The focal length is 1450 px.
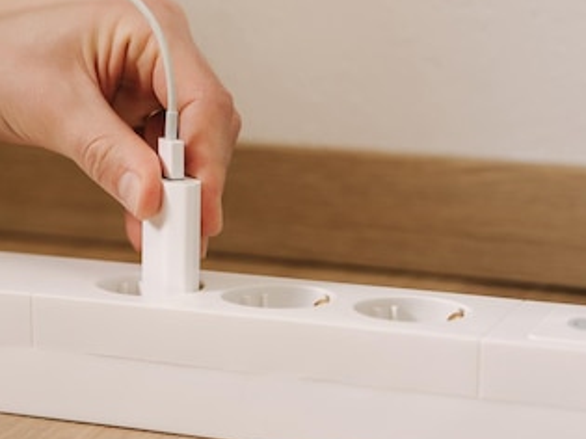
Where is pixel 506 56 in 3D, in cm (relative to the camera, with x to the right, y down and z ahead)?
(14, -11, 98)

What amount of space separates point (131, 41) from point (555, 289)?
39 cm

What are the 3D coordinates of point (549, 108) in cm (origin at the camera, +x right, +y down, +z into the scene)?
(17, -7, 97)

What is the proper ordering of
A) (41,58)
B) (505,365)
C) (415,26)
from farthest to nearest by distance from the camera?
(415,26)
(41,58)
(505,365)

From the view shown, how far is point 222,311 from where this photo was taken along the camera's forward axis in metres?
0.62

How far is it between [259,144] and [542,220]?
8.2 inches

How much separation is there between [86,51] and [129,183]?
0.10 m

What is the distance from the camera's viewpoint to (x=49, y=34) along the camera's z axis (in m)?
0.72

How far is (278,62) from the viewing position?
1036 millimetres

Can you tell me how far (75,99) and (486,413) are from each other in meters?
0.25

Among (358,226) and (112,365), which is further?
(358,226)

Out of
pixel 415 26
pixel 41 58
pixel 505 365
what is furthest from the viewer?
pixel 415 26

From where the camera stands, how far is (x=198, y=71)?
0.69 m

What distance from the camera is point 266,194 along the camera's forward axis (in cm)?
104

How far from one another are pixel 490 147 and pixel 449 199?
0.15 ft

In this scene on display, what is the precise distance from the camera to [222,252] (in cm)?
105

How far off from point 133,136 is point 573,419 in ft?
0.76

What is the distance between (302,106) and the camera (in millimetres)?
1035

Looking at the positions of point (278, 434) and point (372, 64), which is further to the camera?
point (372, 64)

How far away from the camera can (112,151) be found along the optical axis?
0.66 meters

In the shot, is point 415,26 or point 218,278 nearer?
point 218,278

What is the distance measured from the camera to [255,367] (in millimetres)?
614

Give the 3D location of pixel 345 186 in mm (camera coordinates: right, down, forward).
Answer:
(36, -23, 1022)
